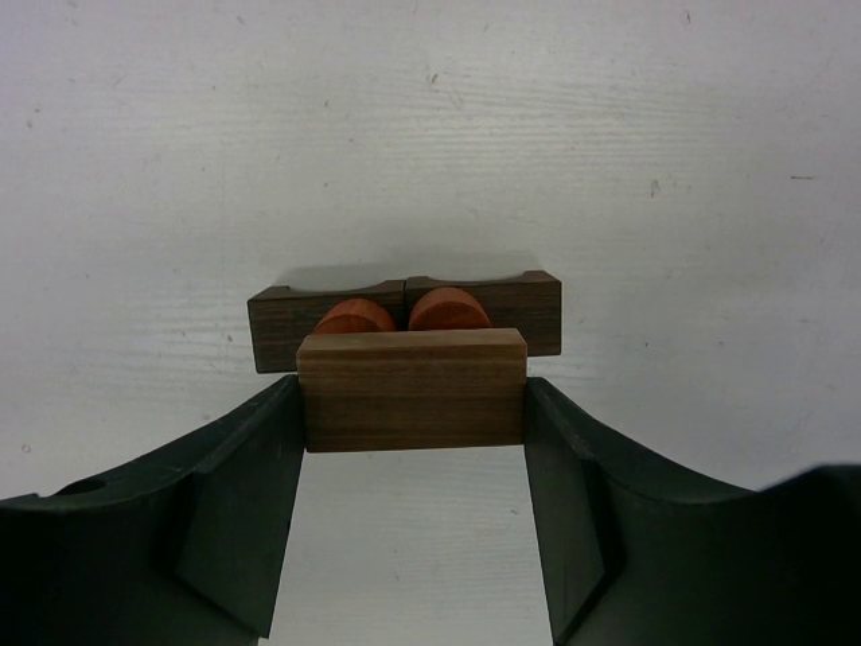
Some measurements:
The distance between the lens and the brown plank at column 410, row 370 is 13.8 cm.
